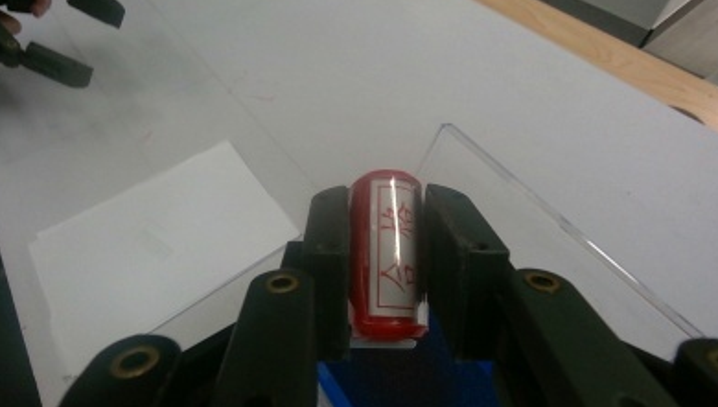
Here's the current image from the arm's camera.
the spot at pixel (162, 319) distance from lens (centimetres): 23.5
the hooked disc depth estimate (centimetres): Hooked disc not found.
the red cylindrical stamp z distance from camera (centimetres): 9.4
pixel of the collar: Not found.
